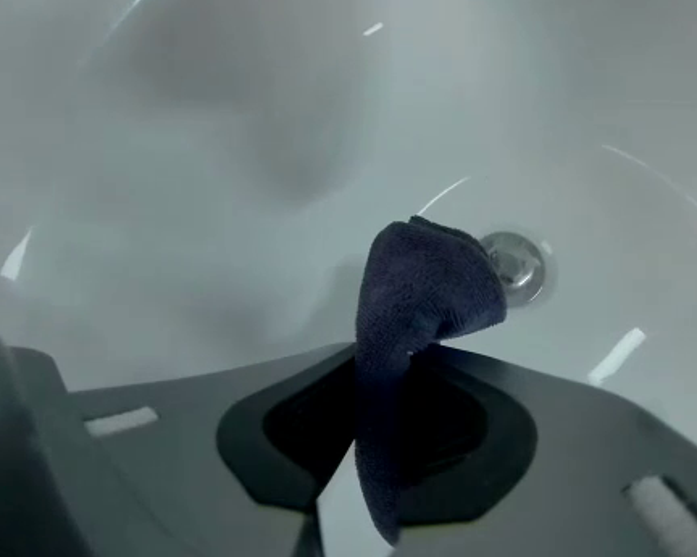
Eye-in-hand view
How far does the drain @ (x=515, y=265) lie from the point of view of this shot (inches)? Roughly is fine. 8 in
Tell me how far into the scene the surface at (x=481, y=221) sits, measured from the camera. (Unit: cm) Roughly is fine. 19 cm
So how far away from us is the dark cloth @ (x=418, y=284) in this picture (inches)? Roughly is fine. 4 in
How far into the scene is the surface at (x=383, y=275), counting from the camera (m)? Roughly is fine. 0.10 m
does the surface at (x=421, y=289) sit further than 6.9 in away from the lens No
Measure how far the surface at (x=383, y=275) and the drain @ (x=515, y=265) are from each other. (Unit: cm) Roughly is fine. 16 cm
